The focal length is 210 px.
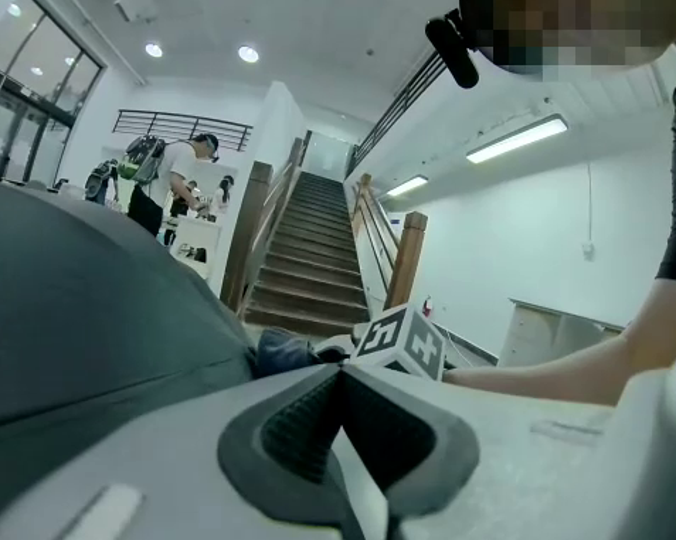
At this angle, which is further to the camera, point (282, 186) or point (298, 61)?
point (298, 61)

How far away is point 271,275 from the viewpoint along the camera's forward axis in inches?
83.67

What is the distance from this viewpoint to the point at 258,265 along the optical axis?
2.16m

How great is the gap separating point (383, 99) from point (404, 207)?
10.988 ft

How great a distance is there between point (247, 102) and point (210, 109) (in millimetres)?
1076

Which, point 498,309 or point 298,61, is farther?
point 298,61

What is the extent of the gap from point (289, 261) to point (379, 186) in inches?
125.64

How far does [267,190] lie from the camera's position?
4.979 ft

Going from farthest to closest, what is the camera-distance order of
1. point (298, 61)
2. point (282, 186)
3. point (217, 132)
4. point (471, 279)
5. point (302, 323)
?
point (217, 132), point (298, 61), point (282, 186), point (471, 279), point (302, 323)

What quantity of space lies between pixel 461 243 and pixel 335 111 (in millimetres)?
5032

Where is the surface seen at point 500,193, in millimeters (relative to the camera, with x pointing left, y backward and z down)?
(-2057, -2218, -942)

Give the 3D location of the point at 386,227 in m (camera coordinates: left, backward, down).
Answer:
(-0.565, -2.435, -0.495)

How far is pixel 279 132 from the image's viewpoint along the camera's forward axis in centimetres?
197.8

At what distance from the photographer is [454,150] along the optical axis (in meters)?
2.53

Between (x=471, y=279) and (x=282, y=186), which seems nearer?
(x=471, y=279)

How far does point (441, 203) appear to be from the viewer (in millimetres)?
3362

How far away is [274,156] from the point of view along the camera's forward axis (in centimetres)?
209.2

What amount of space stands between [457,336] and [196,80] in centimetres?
878.9

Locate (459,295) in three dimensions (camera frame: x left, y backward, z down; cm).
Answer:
(-167.1, -271.5, 36.4)

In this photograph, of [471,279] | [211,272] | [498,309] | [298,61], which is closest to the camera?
[211,272]

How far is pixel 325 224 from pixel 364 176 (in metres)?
1.28

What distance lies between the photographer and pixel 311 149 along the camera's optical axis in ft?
19.80

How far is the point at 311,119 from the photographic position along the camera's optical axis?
569.6 centimetres
